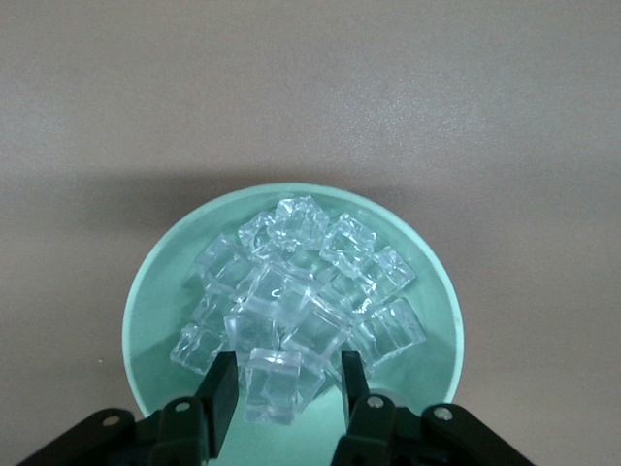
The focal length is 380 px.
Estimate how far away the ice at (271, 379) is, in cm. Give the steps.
Physical size: about 3.1 cm
Opposite edges: (266, 423), (275, 350)
Size in pixels = sqrt((275 - 266)^2 + (423 - 350)^2) = 74 px
Distance from the camera = focal length * physical size / size in pixels = 380 * 3.1 / 74 = 15.9 cm
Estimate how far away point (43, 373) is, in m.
0.21
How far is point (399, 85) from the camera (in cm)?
17.7
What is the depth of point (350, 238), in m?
0.16
